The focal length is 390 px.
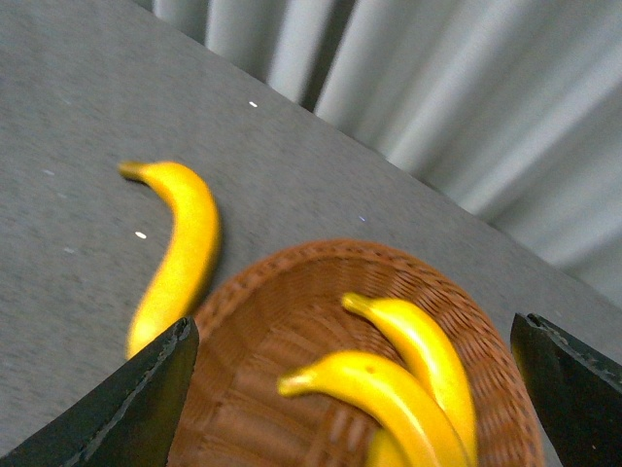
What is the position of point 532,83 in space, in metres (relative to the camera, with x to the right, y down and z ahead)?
(0.234, -0.165, 0.407)

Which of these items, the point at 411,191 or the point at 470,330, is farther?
the point at 411,191

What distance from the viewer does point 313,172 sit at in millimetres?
448

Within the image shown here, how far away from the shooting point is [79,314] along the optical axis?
28.6 cm

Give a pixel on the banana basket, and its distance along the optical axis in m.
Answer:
(253, 302), 0.281 m

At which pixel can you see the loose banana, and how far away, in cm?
(179, 248), 30.1 cm

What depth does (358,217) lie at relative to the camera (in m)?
0.428

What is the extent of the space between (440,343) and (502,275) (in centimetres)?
19.1

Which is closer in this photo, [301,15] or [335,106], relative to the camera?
[301,15]

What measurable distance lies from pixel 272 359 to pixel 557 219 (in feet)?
1.328

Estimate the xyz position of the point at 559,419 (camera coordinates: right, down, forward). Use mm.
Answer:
(55, 40, 85)

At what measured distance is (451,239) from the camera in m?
0.457

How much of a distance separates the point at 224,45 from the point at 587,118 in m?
0.434

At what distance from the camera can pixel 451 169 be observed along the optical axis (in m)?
0.517

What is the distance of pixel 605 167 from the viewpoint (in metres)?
0.426

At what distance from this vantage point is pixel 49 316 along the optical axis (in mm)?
279

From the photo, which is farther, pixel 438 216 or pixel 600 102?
pixel 438 216

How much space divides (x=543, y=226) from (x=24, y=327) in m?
0.559

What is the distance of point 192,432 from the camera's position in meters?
0.252
